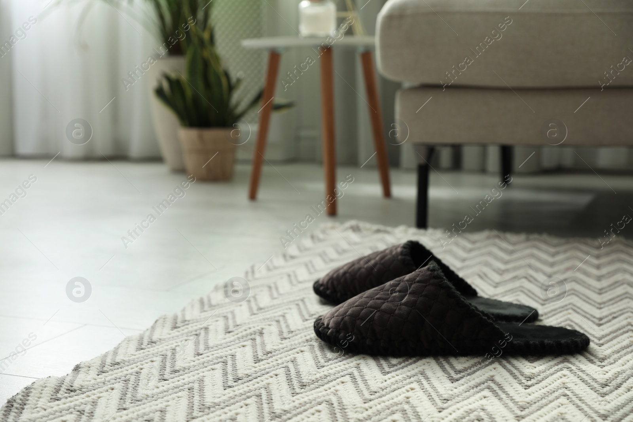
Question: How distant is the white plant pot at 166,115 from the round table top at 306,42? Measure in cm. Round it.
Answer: 98 cm.

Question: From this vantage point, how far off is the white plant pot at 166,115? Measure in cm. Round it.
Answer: 326 cm.

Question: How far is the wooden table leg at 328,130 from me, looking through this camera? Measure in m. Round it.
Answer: 2.44 m.

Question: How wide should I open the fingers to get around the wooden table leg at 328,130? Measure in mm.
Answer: 29 mm.

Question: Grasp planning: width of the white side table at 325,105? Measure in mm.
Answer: 324 mm.

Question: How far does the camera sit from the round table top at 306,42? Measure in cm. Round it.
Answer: 242 cm.

